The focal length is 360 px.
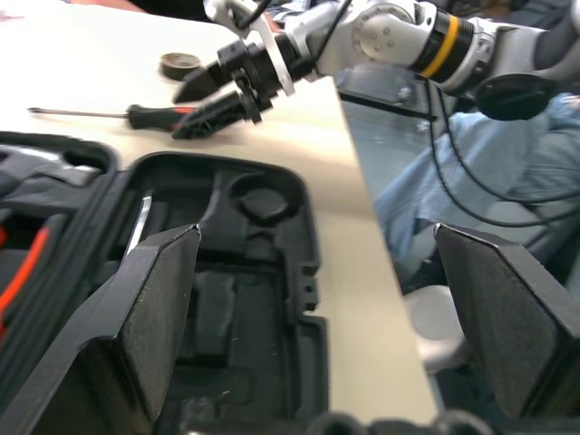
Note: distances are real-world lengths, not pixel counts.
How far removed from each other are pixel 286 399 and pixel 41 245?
0.168 m

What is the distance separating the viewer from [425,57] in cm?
31.2

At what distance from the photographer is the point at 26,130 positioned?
32.1 centimetres

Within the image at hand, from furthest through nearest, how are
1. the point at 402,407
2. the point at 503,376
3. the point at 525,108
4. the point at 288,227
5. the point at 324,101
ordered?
the point at 324,101
the point at 525,108
the point at 288,227
the point at 402,407
the point at 503,376

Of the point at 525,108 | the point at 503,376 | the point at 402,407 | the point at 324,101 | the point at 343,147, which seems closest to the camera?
the point at 503,376

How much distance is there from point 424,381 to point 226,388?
4.71 inches

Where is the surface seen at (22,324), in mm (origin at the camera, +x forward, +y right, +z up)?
(176, -132, -53)

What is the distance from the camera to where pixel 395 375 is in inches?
8.51

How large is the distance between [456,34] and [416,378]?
27.8 centimetres

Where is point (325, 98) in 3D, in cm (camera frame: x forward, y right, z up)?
(48.2, 5.0, 16.3)

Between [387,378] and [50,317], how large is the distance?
18.9 cm

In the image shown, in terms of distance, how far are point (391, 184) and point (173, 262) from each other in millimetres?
1040

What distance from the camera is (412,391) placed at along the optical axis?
210 millimetres

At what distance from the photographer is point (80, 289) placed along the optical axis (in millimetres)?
197

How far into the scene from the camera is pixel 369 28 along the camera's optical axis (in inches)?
11.63

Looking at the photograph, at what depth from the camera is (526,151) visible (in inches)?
32.55

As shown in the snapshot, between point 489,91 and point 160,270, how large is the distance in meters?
0.333

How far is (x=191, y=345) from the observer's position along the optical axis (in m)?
0.194

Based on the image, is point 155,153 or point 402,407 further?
point 155,153

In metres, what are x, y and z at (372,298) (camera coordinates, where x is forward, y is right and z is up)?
(0.255, 0.060, -0.057)

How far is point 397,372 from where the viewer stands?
0.217 metres

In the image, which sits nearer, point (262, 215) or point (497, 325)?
point (497, 325)

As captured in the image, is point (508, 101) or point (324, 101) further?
point (324, 101)
